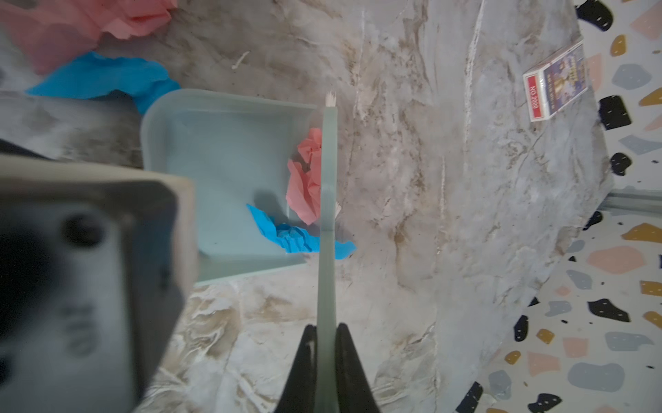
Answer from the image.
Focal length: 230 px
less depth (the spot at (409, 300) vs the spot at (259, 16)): The spot at (259, 16)
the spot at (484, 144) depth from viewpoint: 0.28 meters
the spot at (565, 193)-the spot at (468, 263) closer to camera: The spot at (468, 263)
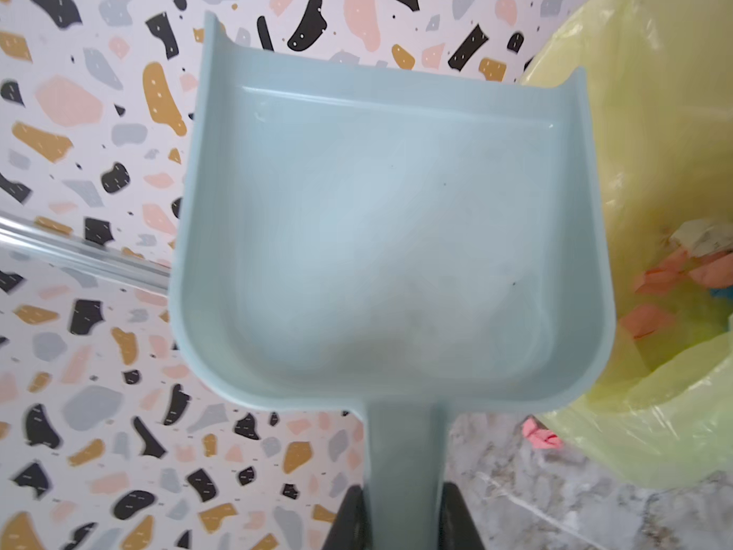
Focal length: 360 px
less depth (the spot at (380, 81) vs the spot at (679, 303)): The spot at (380, 81)
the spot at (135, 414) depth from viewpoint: 0.50 meters
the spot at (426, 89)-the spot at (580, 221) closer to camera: The spot at (580, 221)
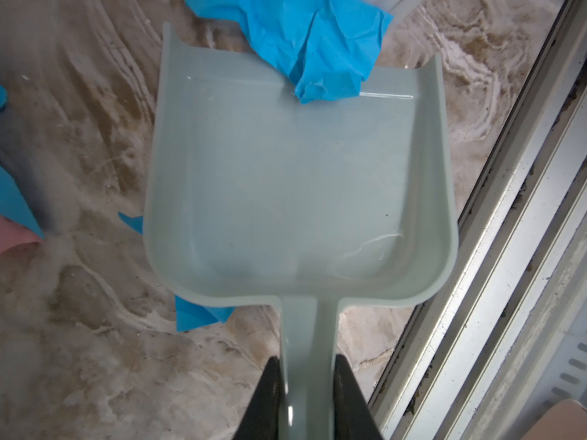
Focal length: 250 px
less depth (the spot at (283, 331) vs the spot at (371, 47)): The spot at (283, 331)
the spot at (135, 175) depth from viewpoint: 0.13 meters
